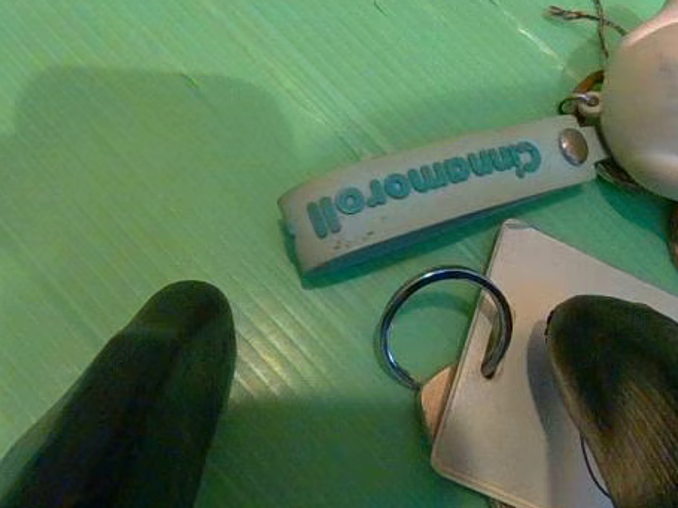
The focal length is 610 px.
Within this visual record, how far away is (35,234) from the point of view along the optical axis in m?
0.112

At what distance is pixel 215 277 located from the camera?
0.370ft

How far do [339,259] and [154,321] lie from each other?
0.034 meters

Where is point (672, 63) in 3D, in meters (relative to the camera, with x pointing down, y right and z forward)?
(-0.036, 0.063, 0.113)

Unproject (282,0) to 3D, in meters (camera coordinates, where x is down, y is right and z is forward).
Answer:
(-0.057, -0.013, 0.139)

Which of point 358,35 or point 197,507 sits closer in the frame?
point 197,507

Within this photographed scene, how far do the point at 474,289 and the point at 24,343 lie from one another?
3.22 inches

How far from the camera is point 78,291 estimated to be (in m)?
0.109

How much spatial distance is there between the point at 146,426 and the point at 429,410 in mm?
54

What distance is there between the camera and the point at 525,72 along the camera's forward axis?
0.140 metres

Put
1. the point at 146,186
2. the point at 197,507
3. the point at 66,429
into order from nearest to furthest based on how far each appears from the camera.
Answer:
1. the point at 66,429
2. the point at 197,507
3. the point at 146,186

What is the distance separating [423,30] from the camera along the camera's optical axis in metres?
0.141

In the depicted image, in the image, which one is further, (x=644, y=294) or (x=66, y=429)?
(x=644, y=294)

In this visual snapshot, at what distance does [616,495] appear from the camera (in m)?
0.081

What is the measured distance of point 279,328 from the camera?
0.363ft

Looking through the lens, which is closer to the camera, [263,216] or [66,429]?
[66,429]

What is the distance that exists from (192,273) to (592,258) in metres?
0.077

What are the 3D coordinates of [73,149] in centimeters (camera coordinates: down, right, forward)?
(-2.0, -5.1, 11.9)

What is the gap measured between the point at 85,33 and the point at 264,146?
1.79 inches

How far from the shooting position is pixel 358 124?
130 mm

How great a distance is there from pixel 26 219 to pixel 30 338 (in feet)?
0.074

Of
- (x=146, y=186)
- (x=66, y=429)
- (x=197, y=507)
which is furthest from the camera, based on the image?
(x=146, y=186)

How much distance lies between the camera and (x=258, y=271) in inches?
4.50
